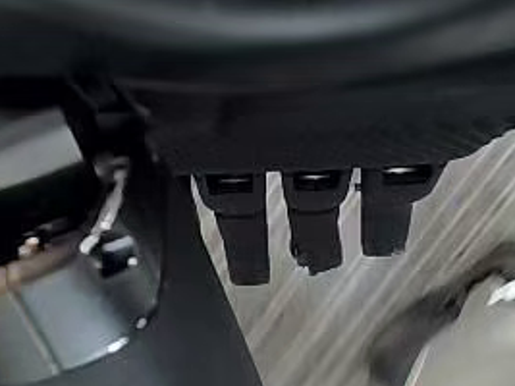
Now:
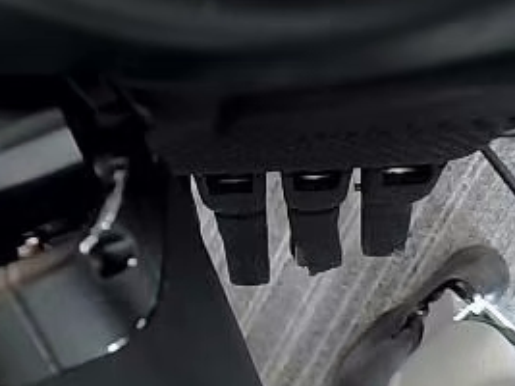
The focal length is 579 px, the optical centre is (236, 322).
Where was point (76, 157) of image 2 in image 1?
on the gripper
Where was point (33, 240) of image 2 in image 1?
on the gripper
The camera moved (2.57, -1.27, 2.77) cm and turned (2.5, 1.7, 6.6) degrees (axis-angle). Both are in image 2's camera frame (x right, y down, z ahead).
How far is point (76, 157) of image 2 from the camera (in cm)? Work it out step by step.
In image 1: it moves with the camera, so can't triangulate
Estimated depth: about 5.7 cm
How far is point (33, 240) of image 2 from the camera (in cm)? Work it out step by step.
In image 1: it moves with the camera, so can't triangulate
Estimated depth: about 6.1 cm
